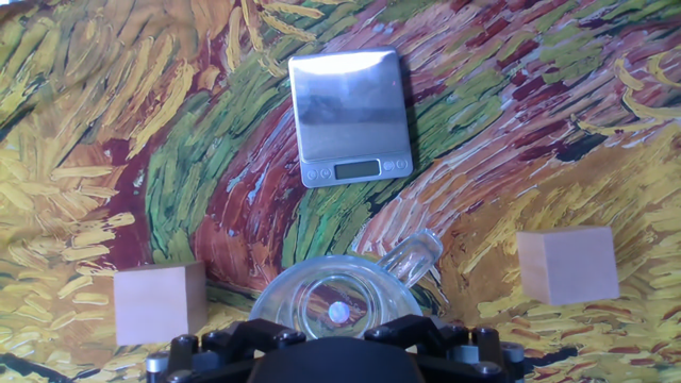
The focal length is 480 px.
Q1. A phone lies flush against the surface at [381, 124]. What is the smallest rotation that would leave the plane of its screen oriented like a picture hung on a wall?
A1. 89°

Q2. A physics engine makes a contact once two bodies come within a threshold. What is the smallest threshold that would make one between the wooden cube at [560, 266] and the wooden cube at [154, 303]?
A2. 28.9 centimetres

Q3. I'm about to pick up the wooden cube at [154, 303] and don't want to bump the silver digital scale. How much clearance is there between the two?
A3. 11.6 centimetres

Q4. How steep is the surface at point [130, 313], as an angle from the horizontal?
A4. 2°

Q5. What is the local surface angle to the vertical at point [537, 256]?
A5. 2°

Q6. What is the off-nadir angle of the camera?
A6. 3°

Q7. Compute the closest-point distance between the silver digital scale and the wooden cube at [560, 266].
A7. 11.4 centimetres

